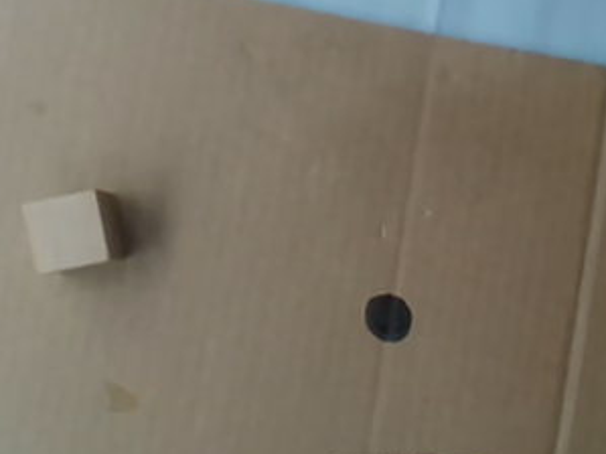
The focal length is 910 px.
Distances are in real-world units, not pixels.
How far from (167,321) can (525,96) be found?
19.4 centimetres

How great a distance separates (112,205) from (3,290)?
0.199 feet

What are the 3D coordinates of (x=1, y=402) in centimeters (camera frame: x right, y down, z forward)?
(-13.1, 7.7, 42.7)

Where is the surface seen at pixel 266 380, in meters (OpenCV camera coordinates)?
(-0.016, 0.070, 0.423)

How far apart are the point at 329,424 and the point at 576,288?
0.131 meters

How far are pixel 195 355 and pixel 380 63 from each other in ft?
0.516

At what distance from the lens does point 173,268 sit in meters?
0.424

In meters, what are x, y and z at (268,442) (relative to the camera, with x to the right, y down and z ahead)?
(-0.015, 0.098, 0.423)

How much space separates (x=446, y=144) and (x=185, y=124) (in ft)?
0.391

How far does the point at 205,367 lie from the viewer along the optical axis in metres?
0.424

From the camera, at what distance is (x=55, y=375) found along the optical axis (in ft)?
1.397

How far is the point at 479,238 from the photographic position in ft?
1.376

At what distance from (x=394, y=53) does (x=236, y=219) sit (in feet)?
0.347

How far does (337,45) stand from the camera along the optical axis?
0.424 meters

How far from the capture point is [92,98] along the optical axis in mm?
426

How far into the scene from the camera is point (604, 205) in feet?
1.369

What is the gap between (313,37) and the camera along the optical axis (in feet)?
1.391

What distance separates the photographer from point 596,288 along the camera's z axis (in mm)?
417
